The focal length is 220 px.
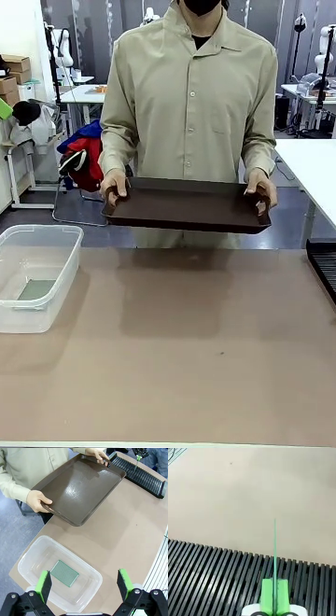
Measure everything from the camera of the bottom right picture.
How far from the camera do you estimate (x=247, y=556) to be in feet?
1.020

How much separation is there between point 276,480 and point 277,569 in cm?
24.4

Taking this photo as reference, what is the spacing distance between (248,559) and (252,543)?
54mm

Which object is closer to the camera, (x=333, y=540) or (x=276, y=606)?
(x=276, y=606)

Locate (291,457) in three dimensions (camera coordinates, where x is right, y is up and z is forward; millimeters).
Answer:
(102, 198, 541)

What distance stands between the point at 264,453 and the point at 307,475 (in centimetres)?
15.5

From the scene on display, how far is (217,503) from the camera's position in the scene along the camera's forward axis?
1.426ft

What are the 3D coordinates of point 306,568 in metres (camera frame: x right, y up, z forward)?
(0.075, -0.050, 0.288)

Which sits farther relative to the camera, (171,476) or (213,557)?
(171,476)

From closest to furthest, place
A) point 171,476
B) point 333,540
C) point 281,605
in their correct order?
1. point 281,605
2. point 333,540
3. point 171,476

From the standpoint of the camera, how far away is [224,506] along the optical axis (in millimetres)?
423

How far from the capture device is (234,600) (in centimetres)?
26.4

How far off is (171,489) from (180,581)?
0.278 metres

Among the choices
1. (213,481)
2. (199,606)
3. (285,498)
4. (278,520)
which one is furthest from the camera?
(213,481)

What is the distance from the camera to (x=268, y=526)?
1.236ft

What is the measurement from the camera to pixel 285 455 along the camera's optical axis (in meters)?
0.550

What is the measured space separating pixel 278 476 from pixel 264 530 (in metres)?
0.171

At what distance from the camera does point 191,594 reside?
0.898 ft

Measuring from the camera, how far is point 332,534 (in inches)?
13.81

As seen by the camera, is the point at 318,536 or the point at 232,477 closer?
the point at 318,536

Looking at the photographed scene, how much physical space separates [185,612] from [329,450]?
54.9cm

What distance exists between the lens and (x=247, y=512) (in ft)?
1.336

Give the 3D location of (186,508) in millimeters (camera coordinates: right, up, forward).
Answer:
(-134, 48, 431)
